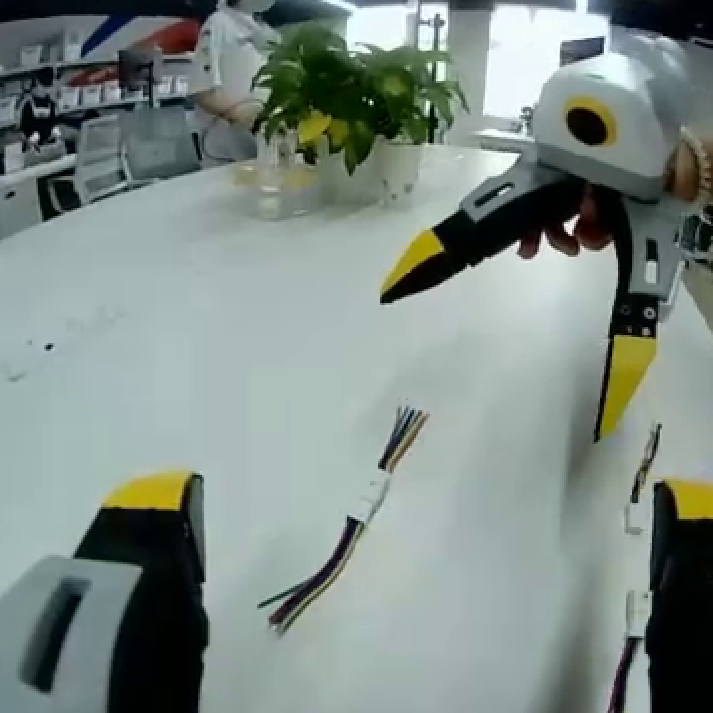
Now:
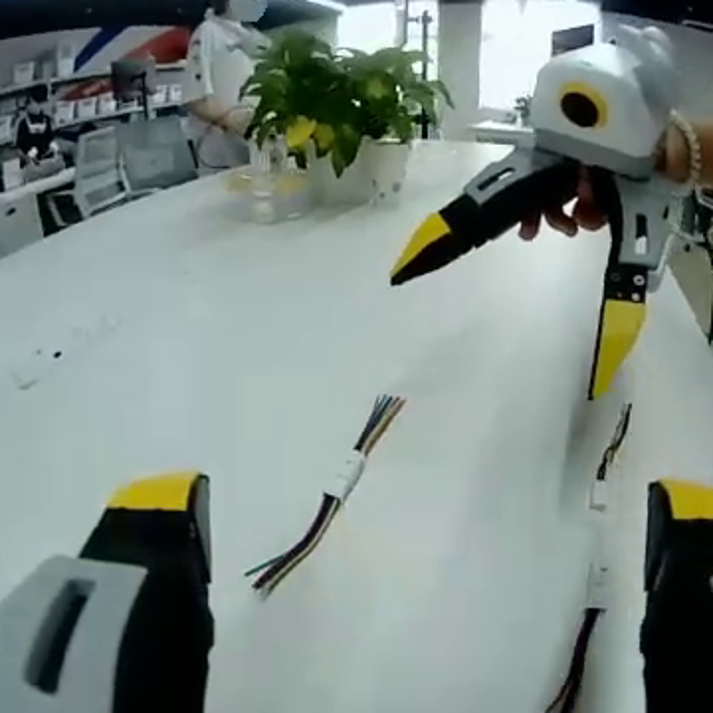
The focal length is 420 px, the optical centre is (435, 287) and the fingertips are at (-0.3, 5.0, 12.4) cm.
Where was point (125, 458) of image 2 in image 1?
[123, 454]
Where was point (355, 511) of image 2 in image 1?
[378, 535]
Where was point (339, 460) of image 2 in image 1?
[363, 481]
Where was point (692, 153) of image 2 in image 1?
[701, 172]
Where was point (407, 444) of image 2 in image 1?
[429, 461]
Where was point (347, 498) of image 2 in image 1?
[371, 520]
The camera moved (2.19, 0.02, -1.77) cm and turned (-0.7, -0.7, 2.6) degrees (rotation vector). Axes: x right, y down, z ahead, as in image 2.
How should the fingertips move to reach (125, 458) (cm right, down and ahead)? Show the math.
In image 1: (123, 454)
Lens distortion: too large to triangulate
Depth ≈ 19.8 cm
Right of the camera ≈ -19.9 cm
Down from the camera ≈ 11.0 cm
From the fingertips = (right, down, depth) - fingertips = (-19.9, 11.0, 19.8) - (-0.3, 5.0, 12.4) = (-19.6, 6.0, 7.4) cm
Between the fingers? no
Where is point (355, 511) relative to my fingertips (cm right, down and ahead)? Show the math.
In image 1: (378, 535)
Lens distortion: too large to triangulate
Depth ≈ 19.4 cm
Right of the camera ≈ -4.2 cm
Down from the camera ≈ 11.7 cm
From the fingertips = (right, down, depth) - fingertips = (-4.2, 11.7, 19.4) - (-0.3, 5.0, 12.4) = (-3.9, 6.7, 7.0) cm
Between the fingers? no
